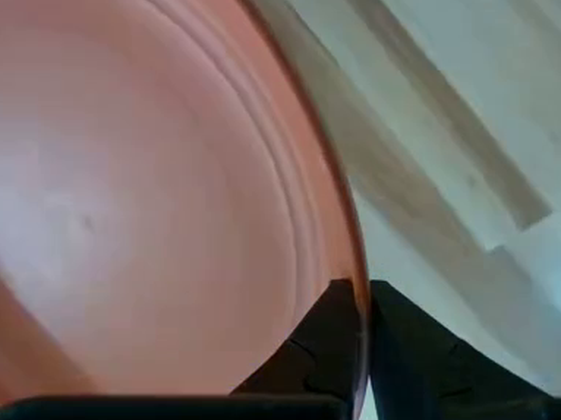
Q: So which is further, pixel (311, 198) or pixel (463, 205)?
A: pixel (463, 205)
Q: What is the distance between the camera and pixel (239, 363)? (in millimetres) Number only.
A: 140
Q: How much further away from here is pixel (488, 51) than pixel (252, 111)? (in millimetres) Number only.
A: 143
Q: Distance of pixel (120, 69) from the lens? (in millimetres) Number only.
A: 130
Q: What's the range from the camera to pixel (425, 234)? (in millimetres) Number only.
A: 295
